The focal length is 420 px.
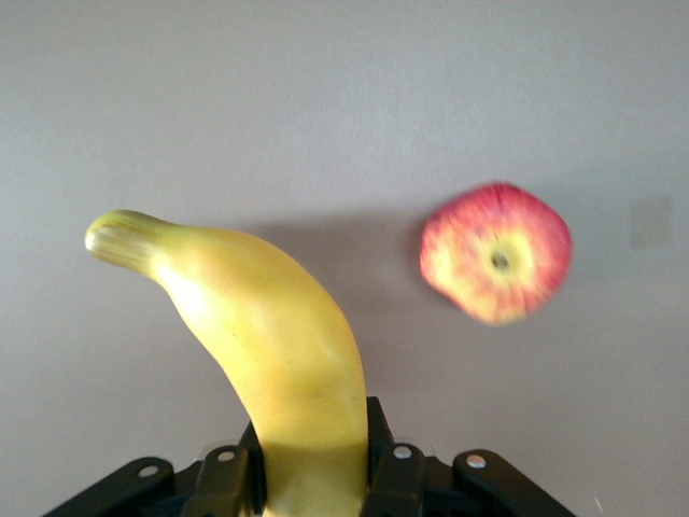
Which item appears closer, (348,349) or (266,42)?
(348,349)

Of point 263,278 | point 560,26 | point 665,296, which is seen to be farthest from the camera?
point 665,296

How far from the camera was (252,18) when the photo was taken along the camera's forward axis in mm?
232

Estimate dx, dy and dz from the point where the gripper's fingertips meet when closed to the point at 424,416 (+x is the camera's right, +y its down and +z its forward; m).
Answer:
(0.061, 0.038, 0.108)

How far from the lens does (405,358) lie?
0.872ft

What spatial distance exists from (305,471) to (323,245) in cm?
15.5

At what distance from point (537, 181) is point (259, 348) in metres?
0.200

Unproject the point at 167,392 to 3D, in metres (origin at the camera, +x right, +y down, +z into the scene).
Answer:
(-0.121, 0.087, 0.278)

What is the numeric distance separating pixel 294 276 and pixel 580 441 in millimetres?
252

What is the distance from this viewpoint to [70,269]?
265mm

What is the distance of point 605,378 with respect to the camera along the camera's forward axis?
26.2 cm

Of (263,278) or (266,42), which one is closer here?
(263,278)

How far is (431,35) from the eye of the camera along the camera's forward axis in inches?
9.04

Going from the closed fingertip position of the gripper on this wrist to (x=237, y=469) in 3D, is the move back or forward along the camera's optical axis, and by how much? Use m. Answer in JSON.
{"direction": "back", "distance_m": 0.054}

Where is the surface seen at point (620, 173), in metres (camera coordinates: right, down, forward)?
(0.157, -0.051, 0.239)

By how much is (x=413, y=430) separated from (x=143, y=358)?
18.5 centimetres

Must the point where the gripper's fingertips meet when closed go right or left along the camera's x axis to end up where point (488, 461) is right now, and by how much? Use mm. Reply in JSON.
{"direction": "right", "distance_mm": 48}

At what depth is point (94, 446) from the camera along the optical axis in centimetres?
28.8

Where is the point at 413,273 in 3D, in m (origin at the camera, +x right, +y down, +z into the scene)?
(0.040, 0.006, 0.255)

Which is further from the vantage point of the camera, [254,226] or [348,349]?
[254,226]

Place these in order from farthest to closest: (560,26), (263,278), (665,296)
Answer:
(665,296), (560,26), (263,278)

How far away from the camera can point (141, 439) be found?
28.6cm

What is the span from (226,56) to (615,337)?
288 millimetres

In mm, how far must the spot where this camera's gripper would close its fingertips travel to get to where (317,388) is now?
59

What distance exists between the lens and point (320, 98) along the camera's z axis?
23.8cm

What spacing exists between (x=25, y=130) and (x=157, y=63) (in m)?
0.093

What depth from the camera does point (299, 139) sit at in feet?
0.797
